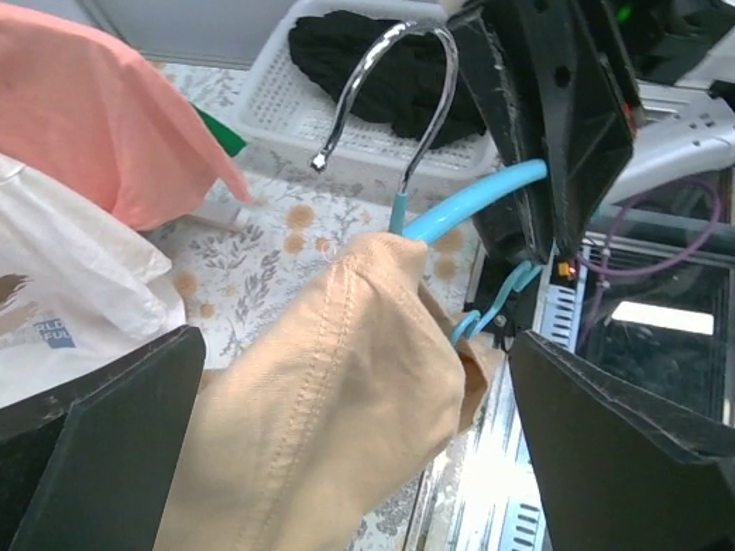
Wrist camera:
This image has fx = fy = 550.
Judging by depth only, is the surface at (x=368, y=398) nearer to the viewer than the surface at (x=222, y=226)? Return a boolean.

True

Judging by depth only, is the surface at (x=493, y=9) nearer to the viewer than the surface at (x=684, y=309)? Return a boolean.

True

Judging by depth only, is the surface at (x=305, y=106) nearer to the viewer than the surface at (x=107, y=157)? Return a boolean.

False

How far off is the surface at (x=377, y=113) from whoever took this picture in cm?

75.2 cm.

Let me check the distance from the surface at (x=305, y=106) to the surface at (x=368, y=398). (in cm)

71.8 cm.

